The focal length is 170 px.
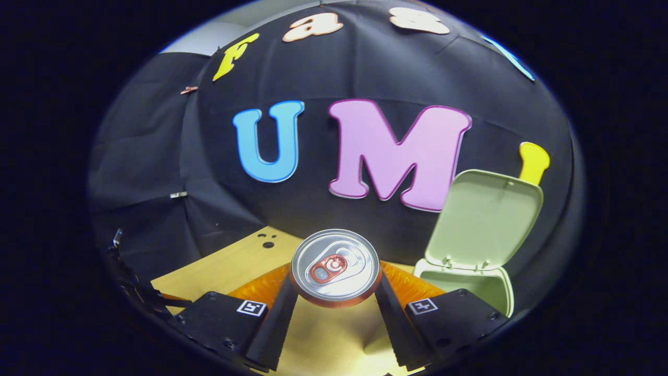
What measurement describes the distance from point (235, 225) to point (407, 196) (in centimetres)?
89.0

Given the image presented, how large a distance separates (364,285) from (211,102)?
74.5 centimetres

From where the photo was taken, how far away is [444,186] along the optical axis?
35.5 cm

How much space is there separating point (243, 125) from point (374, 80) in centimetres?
44.7

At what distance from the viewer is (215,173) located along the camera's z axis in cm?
63.6

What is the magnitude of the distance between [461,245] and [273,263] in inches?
24.41

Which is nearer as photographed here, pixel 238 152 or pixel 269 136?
pixel 269 136

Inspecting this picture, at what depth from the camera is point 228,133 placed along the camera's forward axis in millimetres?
503

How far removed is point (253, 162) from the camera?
556mm

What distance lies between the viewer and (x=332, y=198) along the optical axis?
0.524m

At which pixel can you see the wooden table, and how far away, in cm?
[234,266], 52.1 cm

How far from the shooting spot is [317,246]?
0.305ft

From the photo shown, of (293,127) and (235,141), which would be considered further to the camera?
(235,141)

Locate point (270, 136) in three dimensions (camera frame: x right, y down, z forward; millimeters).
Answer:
(-208, -208, 492)

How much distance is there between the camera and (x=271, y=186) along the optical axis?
62.2cm

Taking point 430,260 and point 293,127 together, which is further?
point 293,127

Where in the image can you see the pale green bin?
(482, 292)

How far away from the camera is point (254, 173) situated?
582 mm

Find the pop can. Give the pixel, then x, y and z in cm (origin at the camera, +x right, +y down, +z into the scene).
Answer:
(335,265), at (0.1, 4.6, 8.6)

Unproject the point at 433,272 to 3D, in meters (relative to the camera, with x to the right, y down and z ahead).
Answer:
(0.167, 0.150, 0.215)
